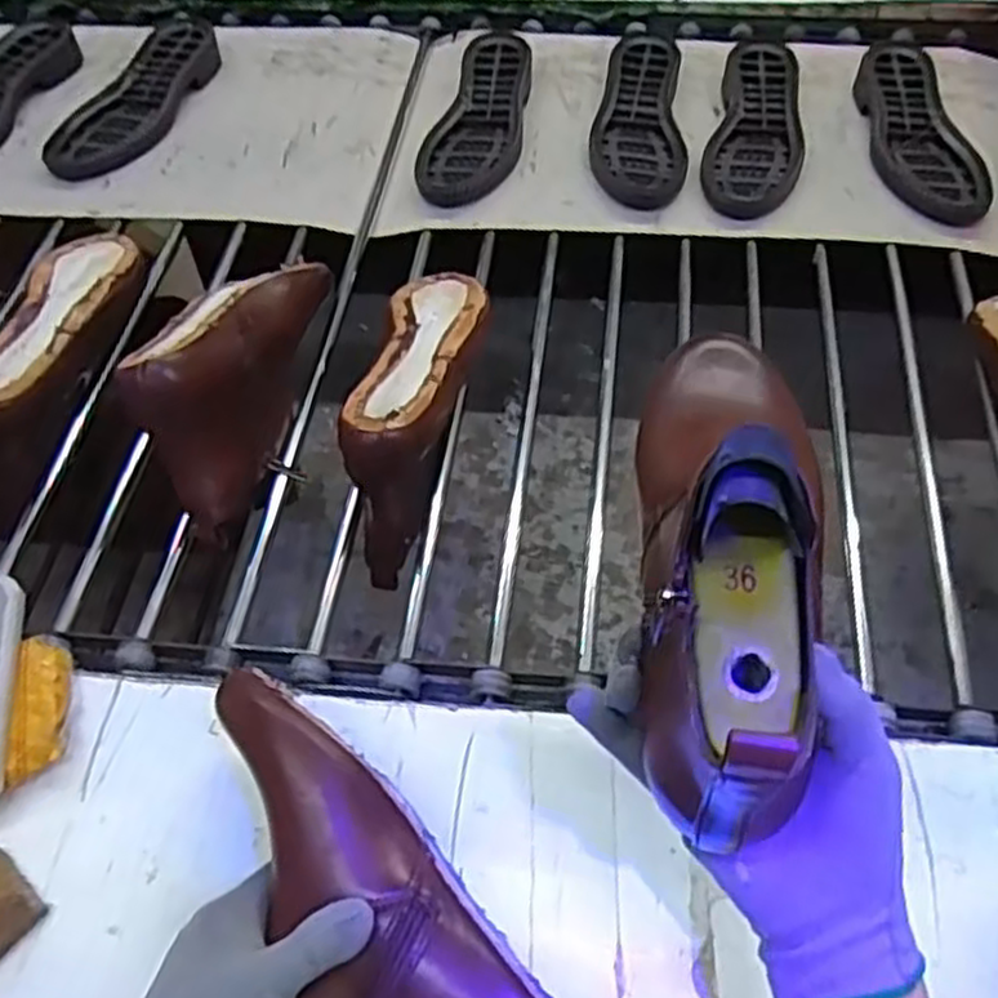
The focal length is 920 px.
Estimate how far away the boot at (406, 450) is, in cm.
68.8
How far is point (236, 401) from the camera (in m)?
0.633
